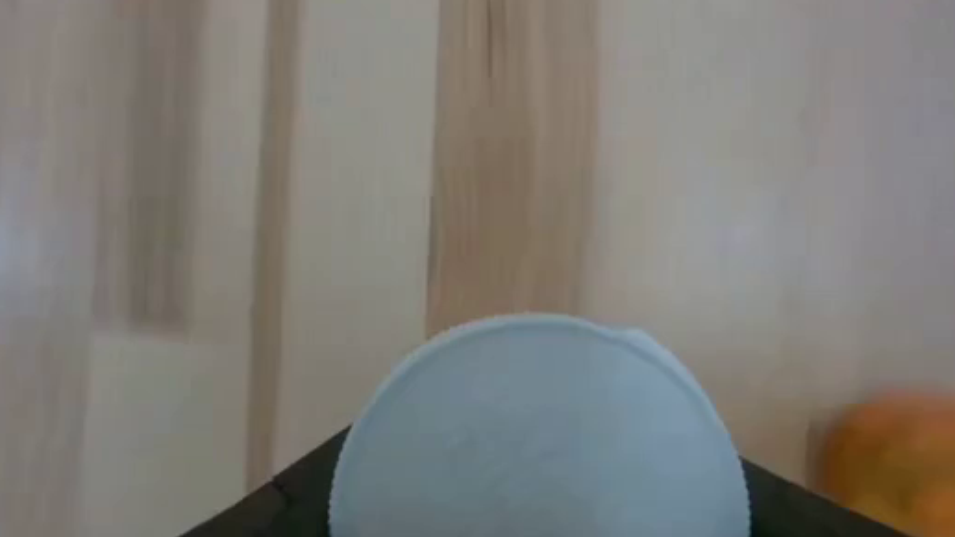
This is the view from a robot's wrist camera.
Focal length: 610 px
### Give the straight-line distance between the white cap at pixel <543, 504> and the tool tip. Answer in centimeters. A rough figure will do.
5 centimeters

